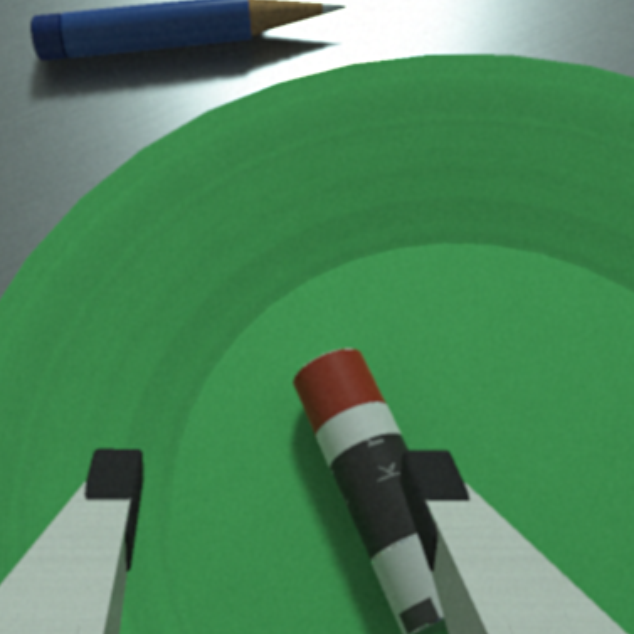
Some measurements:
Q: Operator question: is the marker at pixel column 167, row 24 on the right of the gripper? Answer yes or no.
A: no
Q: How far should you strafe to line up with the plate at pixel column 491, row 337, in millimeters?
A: The arm's lateral step to align the jaws with the plate at pixel column 491, row 337 is 60 mm right.
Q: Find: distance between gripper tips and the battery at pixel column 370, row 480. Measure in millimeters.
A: Measured at the fingertips, my distance to the battery at pixel column 370, row 480 is 44 mm.
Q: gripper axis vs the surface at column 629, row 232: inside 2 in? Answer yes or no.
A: no
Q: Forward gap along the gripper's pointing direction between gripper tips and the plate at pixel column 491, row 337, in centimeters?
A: The forward offset of the plate at pixel column 491, row 337 from the gripper's fingertips along the gripper's axis is 7.3 cm.
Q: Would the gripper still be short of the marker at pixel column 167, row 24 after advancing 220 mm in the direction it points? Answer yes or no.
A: no
